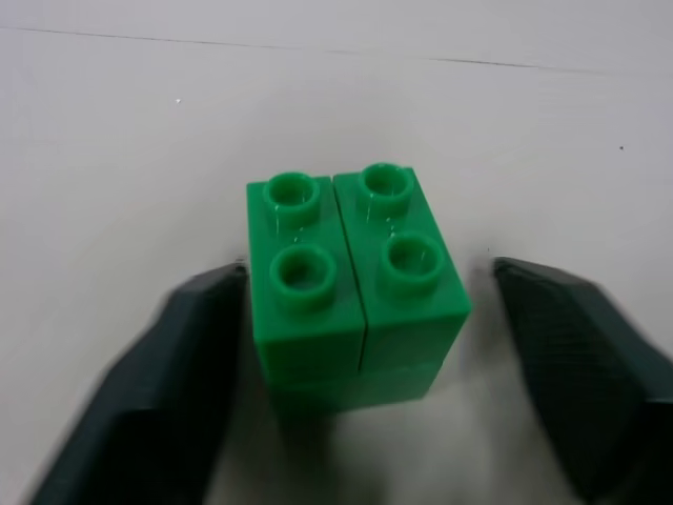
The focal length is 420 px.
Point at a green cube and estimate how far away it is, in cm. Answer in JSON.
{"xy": [416, 305], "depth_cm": 6.8}
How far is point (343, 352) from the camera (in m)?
0.070
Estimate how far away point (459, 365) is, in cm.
9.4
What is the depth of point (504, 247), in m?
0.114
